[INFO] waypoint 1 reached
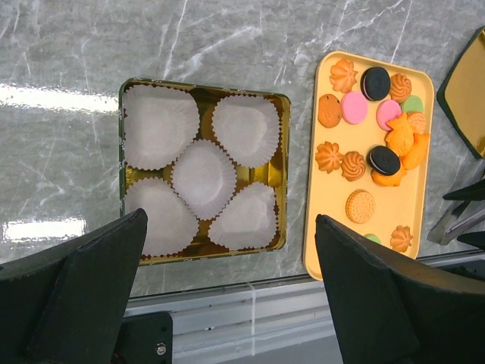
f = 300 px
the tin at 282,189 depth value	0.332 m
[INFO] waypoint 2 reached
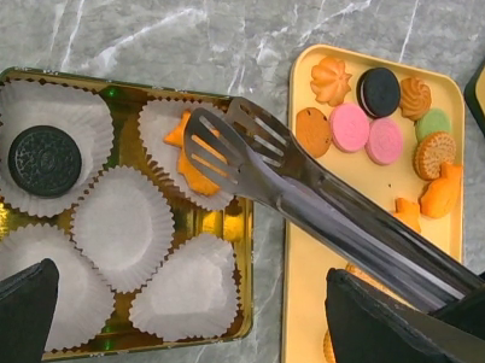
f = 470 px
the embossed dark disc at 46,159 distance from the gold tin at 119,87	0.066 m
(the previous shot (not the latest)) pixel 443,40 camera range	0.475 m
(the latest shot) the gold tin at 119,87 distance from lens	0.310 m
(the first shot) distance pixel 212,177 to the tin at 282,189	0.079 m
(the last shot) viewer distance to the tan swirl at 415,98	0.485 m
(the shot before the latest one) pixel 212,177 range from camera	0.323 m
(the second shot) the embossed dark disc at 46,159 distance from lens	0.294 m
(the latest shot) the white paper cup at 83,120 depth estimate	0.313 m
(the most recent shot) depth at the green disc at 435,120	0.499 m
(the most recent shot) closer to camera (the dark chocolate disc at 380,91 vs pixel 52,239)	pixel 52,239
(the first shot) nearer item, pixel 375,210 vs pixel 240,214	pixel 240,214
